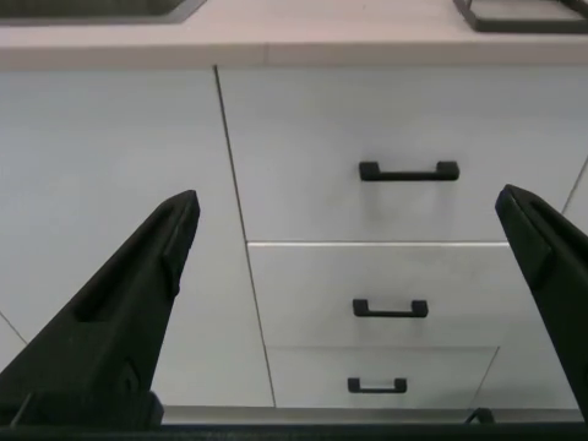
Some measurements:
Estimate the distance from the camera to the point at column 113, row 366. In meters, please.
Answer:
about 0.078 m
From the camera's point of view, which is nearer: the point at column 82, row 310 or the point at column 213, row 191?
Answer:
the point at column 82, row 310
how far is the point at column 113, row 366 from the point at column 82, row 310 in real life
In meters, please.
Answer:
about 0.016 m
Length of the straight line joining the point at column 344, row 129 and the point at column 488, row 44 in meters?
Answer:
about 0.141 m
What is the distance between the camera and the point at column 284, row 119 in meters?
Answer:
about 0.381 m
